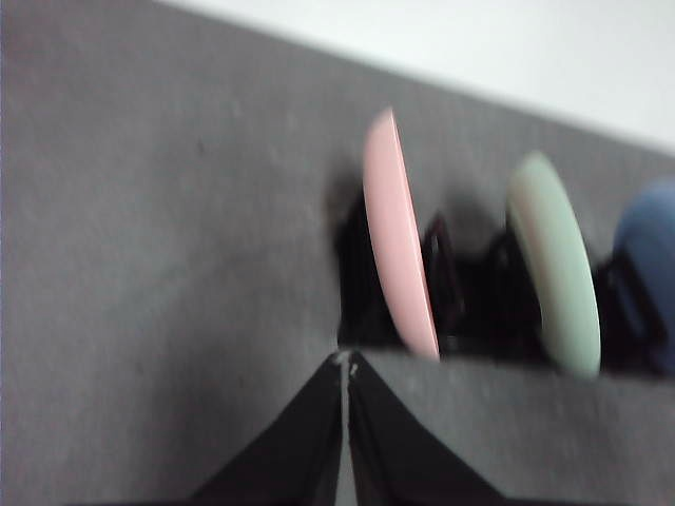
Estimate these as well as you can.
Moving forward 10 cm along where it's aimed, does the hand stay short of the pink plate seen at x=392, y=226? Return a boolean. True
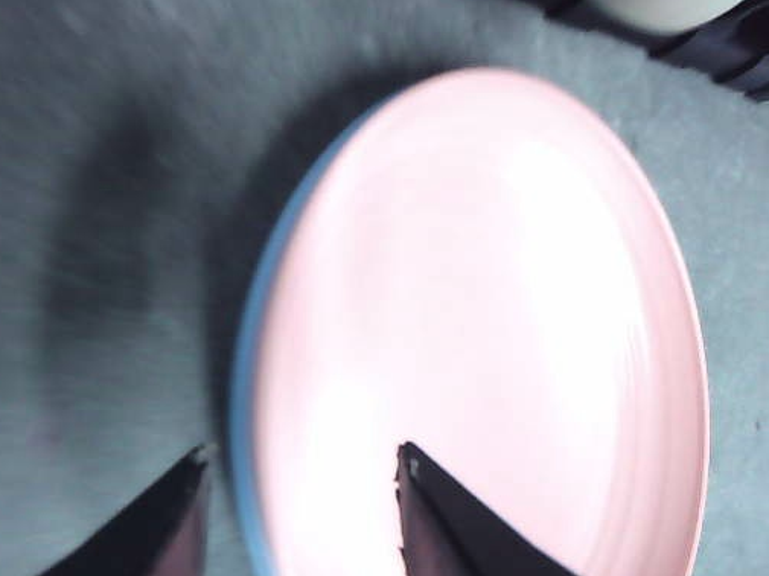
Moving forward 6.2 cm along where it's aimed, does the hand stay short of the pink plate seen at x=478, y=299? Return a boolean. True
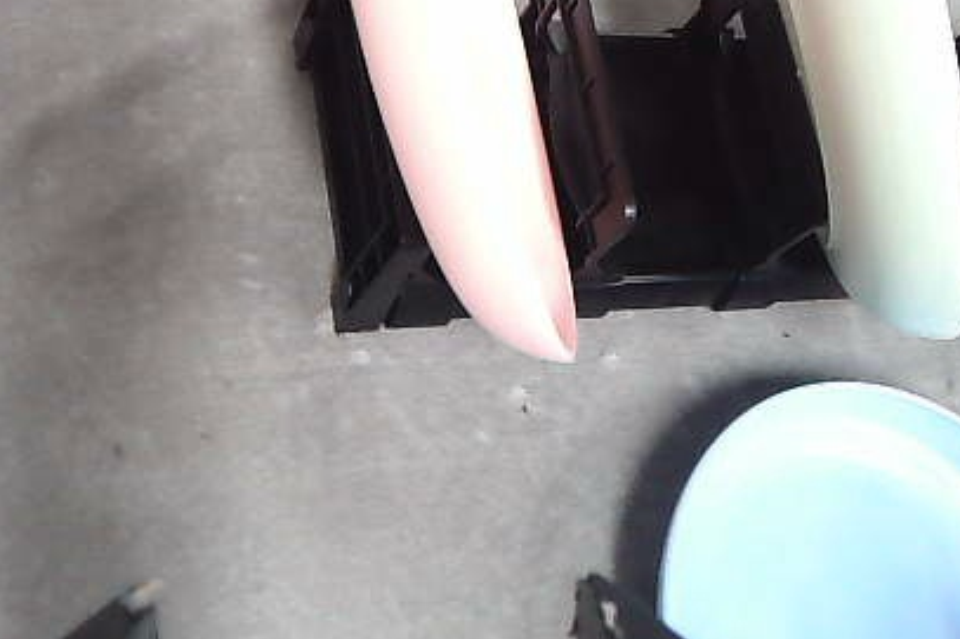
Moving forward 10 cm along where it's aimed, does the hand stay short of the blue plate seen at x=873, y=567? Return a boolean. True
